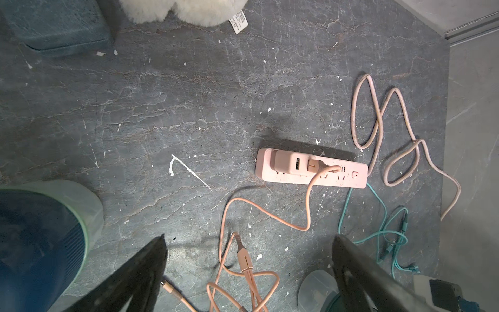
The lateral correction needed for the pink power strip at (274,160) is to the right.
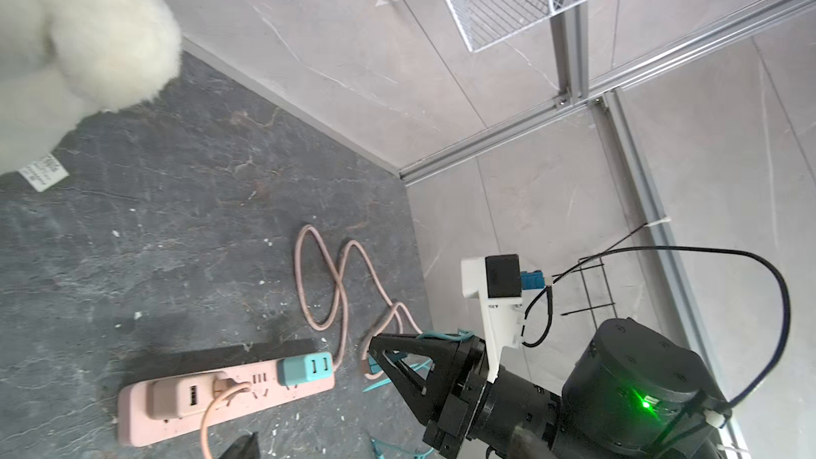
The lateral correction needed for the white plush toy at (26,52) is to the left.
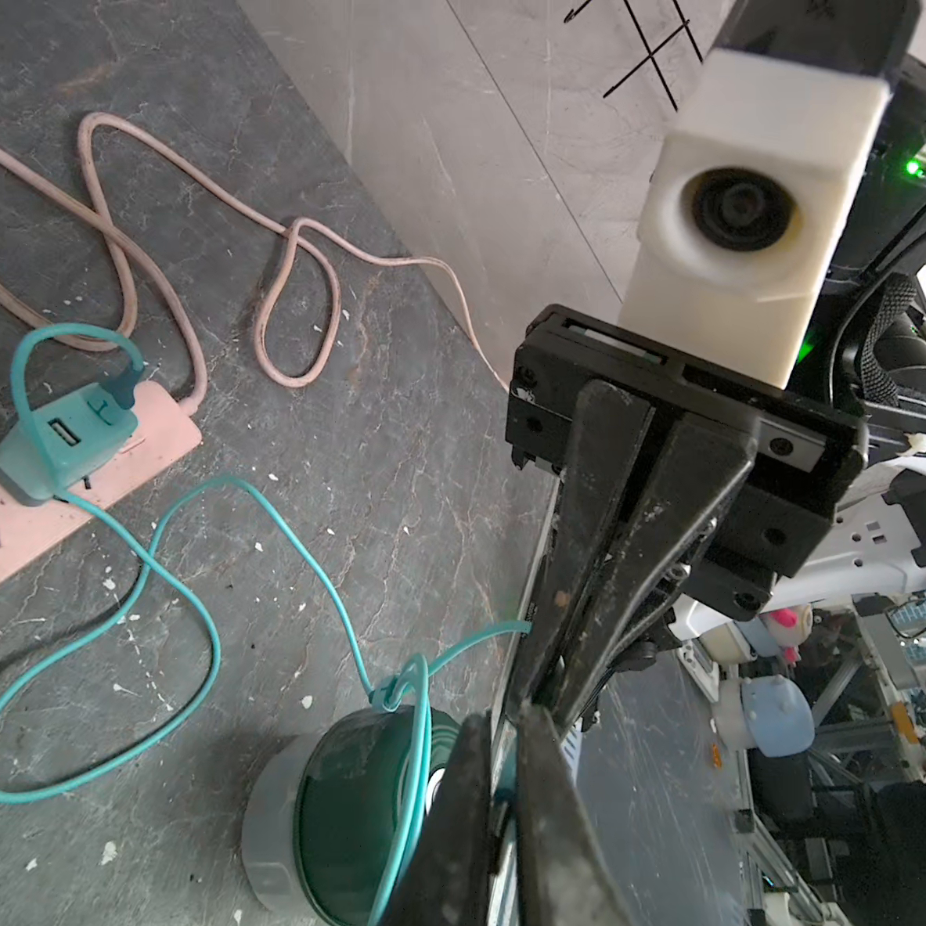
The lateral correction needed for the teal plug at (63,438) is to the left.
